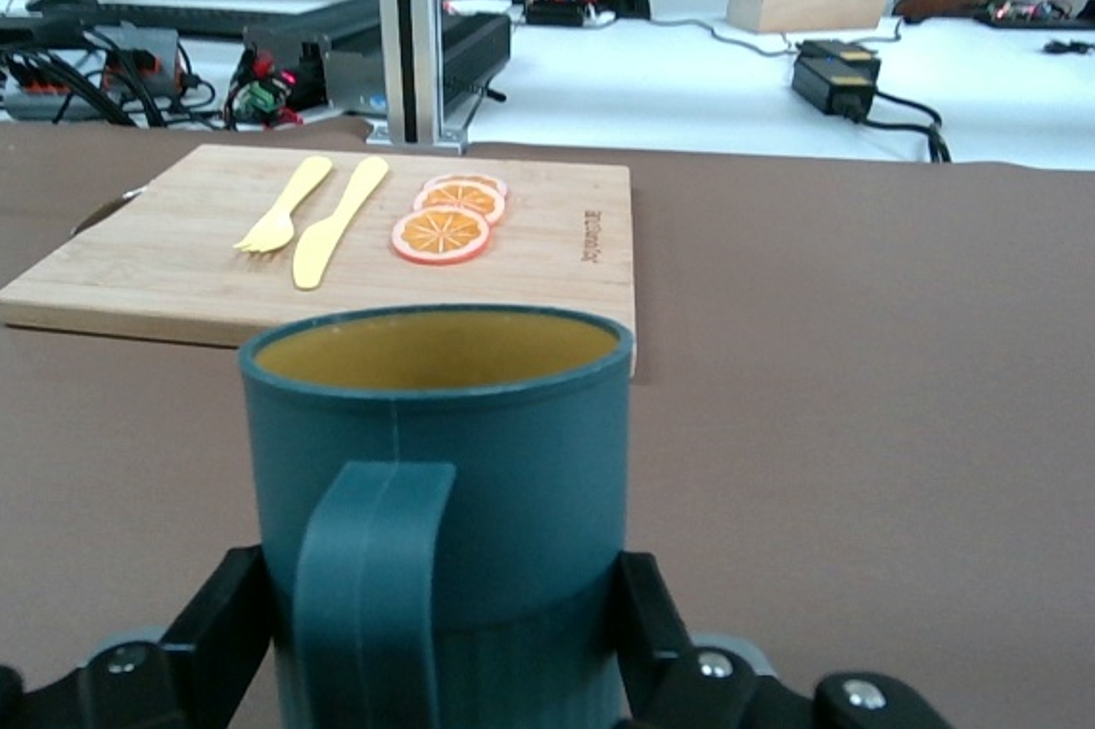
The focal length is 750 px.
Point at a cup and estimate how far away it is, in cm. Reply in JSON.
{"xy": [440, 444], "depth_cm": 11.7}
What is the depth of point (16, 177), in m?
0.568
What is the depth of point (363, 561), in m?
0.107
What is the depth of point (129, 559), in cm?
26.0
